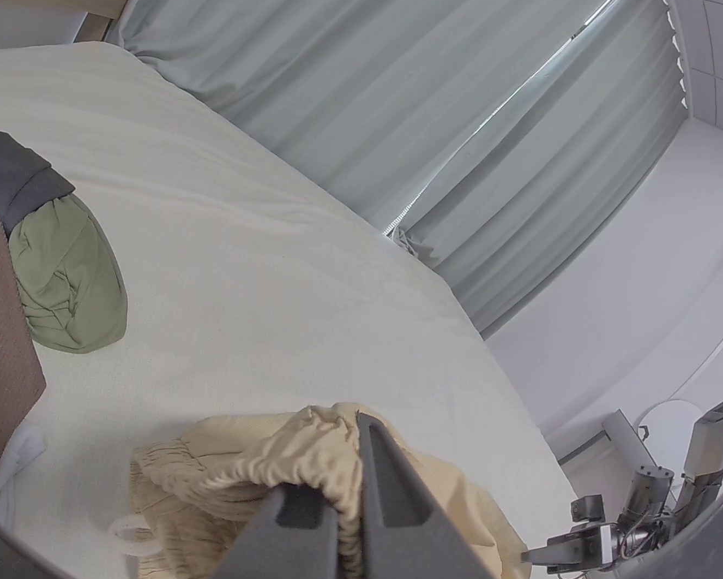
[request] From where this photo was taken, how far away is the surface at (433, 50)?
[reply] 86.4 centimetres
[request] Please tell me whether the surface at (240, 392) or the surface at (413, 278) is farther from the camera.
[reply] The surface at (413, 278)
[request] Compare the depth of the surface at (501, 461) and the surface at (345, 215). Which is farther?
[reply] The surface at (345, 215)
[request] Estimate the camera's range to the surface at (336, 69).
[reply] 85.8 centimetres
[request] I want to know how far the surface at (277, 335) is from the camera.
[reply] 33.9 centimetres
